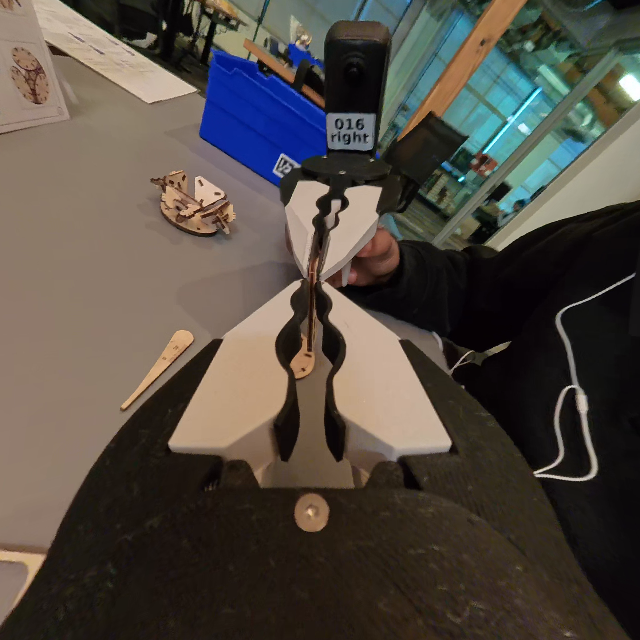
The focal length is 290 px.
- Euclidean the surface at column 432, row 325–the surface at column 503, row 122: 628.5 cm
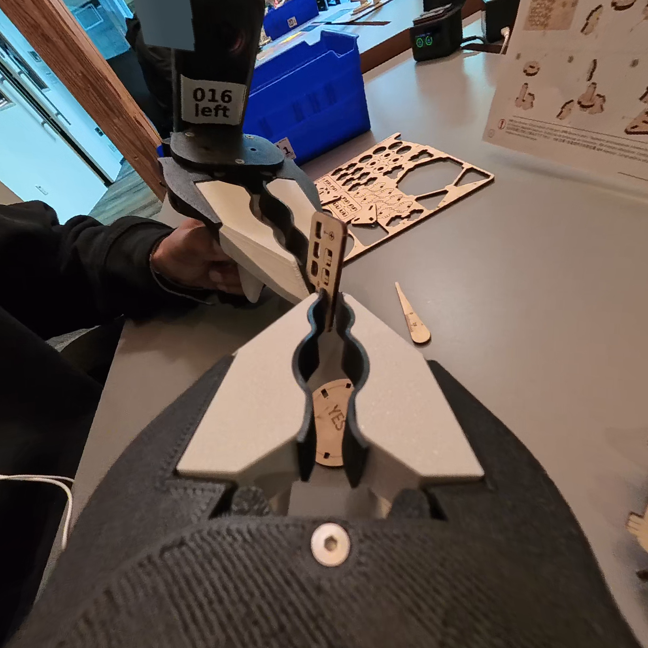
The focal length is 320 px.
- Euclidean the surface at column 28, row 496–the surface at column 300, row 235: 26.1 cm
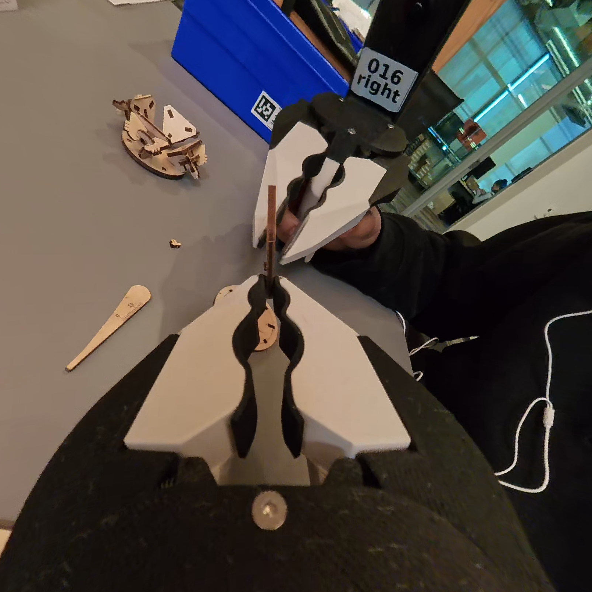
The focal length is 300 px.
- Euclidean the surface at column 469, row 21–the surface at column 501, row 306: 275.6 cm
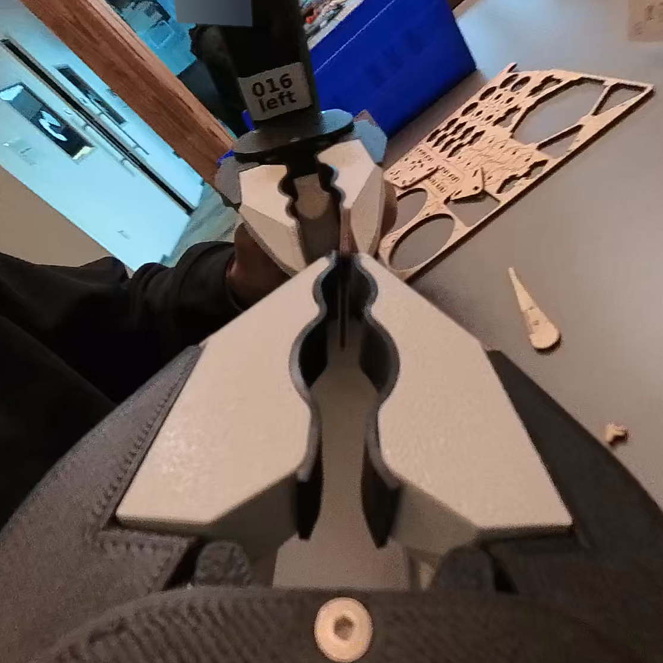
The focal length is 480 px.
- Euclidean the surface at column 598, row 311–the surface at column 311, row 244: 12.4 cm
